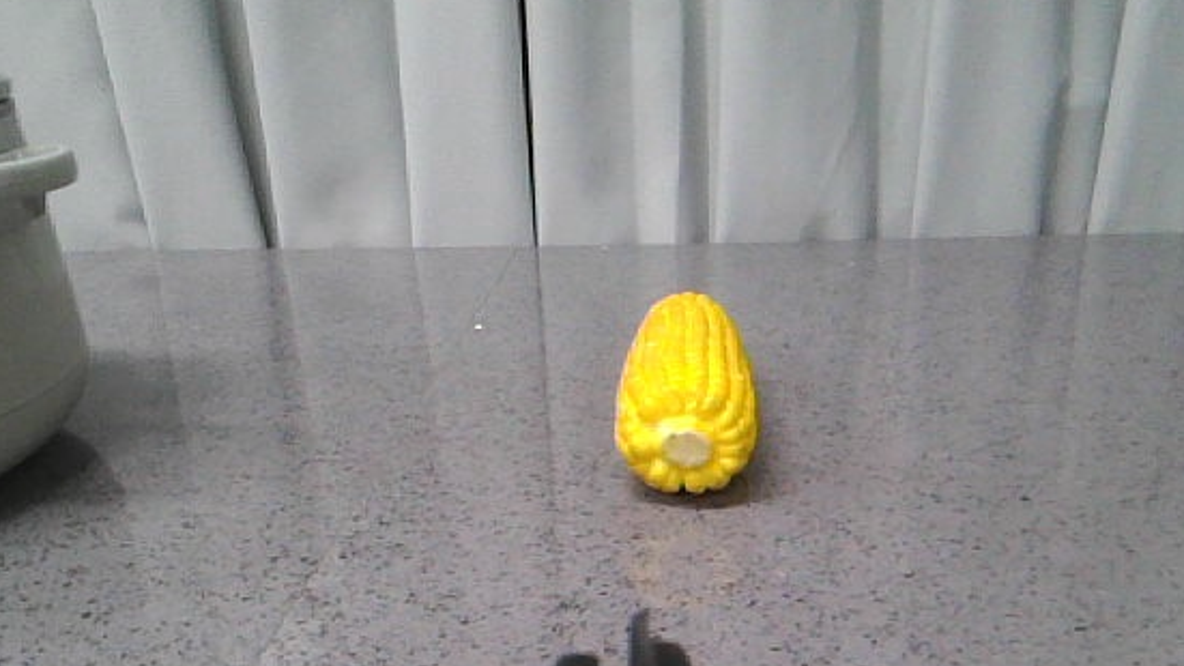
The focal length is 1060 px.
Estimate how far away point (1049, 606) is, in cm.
30.7
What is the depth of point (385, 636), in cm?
30.4
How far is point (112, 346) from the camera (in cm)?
57.2
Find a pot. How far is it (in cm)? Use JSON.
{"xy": [5, 357], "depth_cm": 37.3}
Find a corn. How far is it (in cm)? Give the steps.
Pixel: (684, 407)
Edge pixels: (620, 388), (755, 397)
Size in the image = √((755 − 620)² + (397 − 388)²) = 135 px
Physical size ≈ 4.9 cm
Depth = focal length × physical size ÷ size in the image = 1060 × 4.9 ÷ 135 = 38.5 cm
